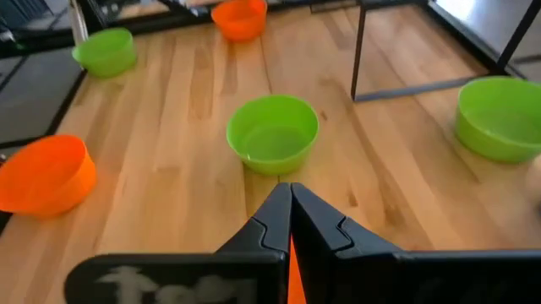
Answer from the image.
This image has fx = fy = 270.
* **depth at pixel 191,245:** 0.31m
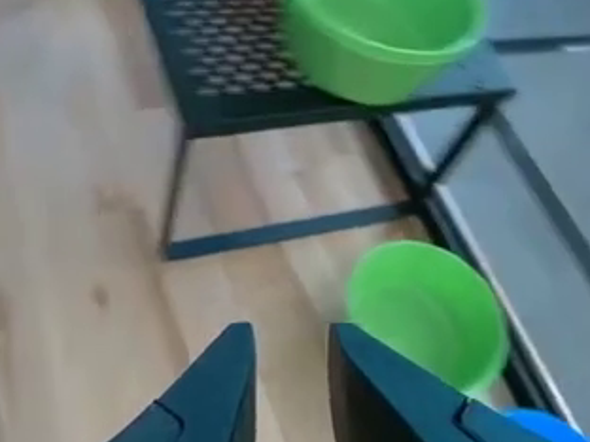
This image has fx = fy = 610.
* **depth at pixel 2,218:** 0.43m
